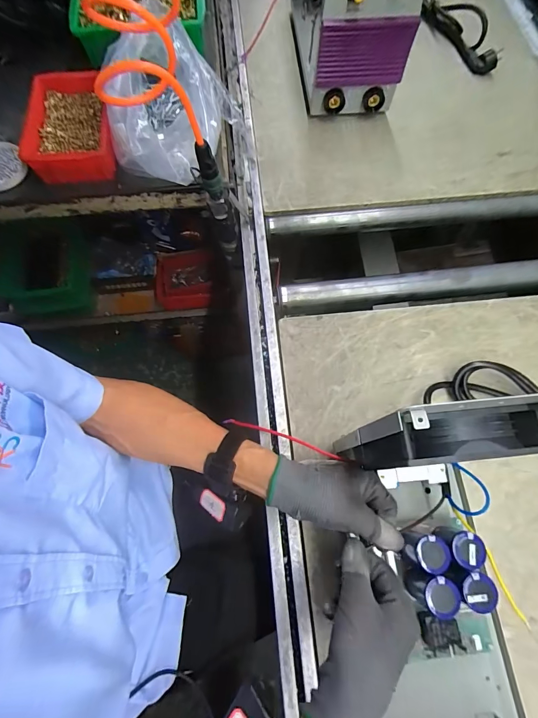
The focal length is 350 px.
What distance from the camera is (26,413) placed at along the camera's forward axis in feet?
0.968

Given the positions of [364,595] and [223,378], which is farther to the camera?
[223,378]

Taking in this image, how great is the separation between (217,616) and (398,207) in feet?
2.362

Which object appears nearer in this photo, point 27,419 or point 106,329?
point 27,419

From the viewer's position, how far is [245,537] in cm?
54.1

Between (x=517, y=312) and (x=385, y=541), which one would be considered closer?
(x=385, y=541)

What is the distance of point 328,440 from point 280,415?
73 millimetres

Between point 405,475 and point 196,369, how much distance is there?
101.0 centimetres

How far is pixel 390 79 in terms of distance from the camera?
603 mm

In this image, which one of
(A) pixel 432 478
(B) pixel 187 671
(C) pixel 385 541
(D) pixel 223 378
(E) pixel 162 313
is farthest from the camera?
(D) pixel 223 378

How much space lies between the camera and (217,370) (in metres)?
1.276

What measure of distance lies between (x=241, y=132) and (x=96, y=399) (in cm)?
52.7

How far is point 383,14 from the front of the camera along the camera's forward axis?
1.710 ft

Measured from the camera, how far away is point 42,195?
0.581 metres

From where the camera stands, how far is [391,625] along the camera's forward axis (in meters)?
0.307

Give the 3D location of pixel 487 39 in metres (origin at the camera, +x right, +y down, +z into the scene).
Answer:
(0.434, -0.635, 0.696)

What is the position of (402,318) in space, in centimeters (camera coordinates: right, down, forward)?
(20.4, -6.1, 53.4)

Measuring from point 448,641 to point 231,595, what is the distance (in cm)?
29.8

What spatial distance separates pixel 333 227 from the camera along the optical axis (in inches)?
24.90

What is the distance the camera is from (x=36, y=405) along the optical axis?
30.3cm

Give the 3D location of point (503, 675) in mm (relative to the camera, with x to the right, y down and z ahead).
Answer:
(252, 339, 375)

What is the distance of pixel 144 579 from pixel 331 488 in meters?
0.304

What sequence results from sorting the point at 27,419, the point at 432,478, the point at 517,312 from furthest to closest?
1. the point at 517,312
2. the point at 432,478
3. the point at 27,419
